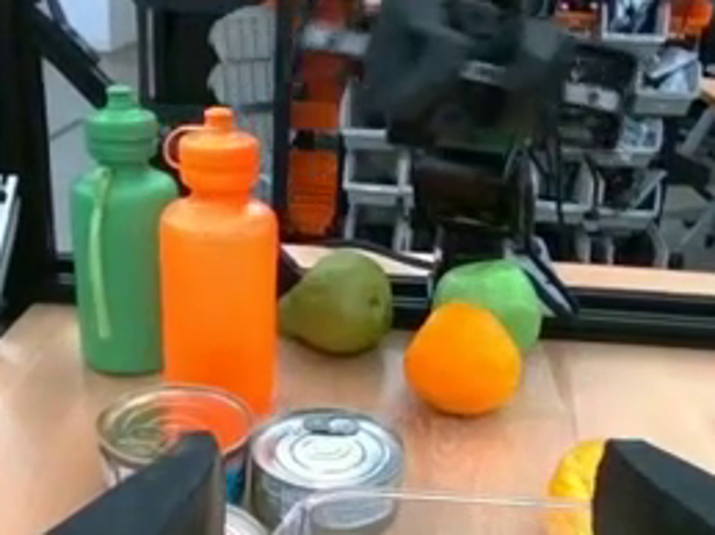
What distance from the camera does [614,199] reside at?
2330mm

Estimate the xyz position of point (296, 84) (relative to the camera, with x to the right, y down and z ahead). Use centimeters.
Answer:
(-18.7, -55.0, 273.6)

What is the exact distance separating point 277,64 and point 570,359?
2188 mm

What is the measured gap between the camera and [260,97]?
2764 mm

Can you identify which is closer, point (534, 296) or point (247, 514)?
point (247, 514)

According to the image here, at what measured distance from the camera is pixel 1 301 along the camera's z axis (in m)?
0.69

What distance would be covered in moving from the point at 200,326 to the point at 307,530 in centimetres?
14.9

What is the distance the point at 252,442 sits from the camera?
0.48 meters

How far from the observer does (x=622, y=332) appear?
0.71 metres

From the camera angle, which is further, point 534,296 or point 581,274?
point 581,274

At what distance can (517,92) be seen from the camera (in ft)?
1.47

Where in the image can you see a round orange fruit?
(467, 359)

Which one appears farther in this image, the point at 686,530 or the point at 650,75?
the point at 650,75

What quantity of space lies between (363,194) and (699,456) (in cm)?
191.8

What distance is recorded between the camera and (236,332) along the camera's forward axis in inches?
21.56

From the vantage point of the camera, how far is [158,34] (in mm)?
3482

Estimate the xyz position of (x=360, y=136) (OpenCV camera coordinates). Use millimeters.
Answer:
(4, -339, 2365)

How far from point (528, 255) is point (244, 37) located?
2160mm
